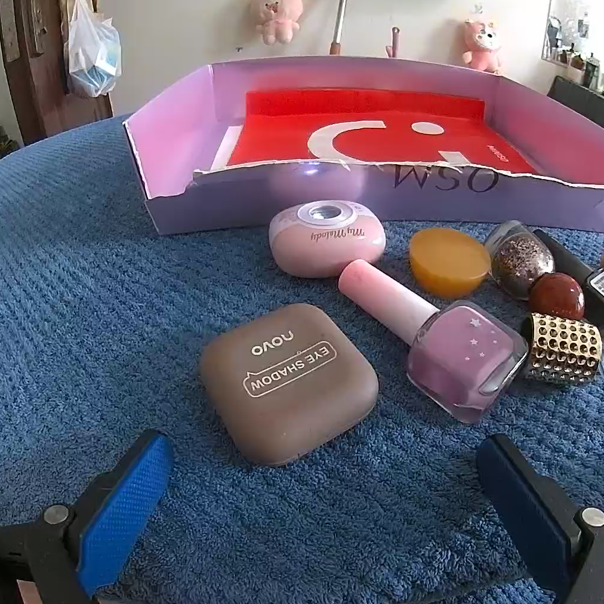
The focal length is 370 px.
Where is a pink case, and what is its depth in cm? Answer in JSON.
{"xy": [326, 239], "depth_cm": 14.8}
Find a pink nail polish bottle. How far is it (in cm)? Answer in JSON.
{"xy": [446, 339], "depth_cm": 11.7}
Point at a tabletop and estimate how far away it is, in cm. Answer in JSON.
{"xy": [27, 308], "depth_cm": 15.2}
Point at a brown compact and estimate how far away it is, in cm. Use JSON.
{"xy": [289, 381], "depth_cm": 10.8}
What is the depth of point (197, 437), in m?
0.113
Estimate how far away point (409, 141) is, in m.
0.287
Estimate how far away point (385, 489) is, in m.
0.102
